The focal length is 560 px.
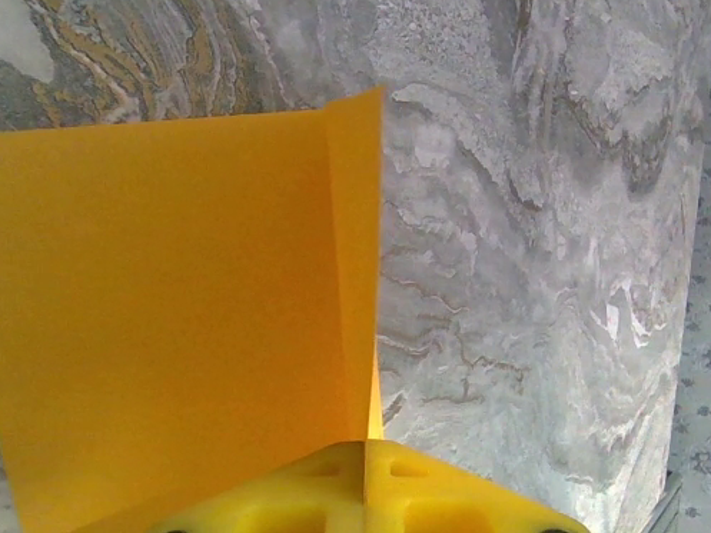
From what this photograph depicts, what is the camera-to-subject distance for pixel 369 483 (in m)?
0.07

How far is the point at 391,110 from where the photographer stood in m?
0.17

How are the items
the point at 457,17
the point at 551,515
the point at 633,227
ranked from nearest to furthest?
1. the point at 551,515
2. the point at 457,17
3. the point at 633,227

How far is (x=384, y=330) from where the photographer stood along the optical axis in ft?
0.59

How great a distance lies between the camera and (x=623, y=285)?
0.37m

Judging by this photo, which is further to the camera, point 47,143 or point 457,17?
point 457,17

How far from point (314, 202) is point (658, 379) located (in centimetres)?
45.4

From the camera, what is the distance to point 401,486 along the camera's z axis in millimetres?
73

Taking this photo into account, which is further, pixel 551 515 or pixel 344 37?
pixel 344 37

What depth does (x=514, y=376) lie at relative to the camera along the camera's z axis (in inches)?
10.23

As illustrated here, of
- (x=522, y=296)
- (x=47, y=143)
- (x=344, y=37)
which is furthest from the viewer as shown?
(x=522, y=296)

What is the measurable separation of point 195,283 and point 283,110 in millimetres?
50

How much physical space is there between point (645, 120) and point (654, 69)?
1.48 inches

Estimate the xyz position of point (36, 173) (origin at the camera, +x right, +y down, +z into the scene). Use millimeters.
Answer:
(-56, -16, 97)

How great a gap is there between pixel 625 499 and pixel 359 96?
0.43m

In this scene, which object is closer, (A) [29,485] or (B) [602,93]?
(A) [29,485]

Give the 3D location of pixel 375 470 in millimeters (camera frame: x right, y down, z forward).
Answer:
(3, 28, 78)

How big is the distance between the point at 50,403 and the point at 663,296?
0.47m

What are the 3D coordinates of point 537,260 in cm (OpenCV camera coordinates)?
(8.5, -0.3, 26.4)

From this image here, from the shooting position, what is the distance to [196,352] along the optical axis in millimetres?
121

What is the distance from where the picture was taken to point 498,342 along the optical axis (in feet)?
0.80

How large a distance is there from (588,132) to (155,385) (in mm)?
262

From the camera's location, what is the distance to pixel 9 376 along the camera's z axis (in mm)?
98
